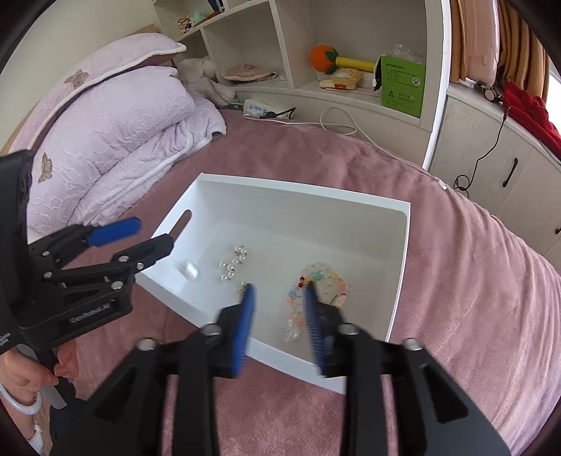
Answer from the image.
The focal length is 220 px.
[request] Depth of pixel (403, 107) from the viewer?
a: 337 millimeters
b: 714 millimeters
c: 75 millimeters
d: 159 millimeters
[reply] a
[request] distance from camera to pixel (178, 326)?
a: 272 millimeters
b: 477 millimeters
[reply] a
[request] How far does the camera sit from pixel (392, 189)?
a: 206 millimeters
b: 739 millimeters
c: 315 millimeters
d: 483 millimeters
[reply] c
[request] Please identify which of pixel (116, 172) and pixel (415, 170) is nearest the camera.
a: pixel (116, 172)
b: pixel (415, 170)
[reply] b
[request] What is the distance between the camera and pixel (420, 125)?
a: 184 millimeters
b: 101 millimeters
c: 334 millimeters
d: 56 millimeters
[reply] c
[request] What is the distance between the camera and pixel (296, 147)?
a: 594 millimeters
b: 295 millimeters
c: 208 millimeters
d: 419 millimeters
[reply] d
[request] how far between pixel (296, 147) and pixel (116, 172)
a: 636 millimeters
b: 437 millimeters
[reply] b
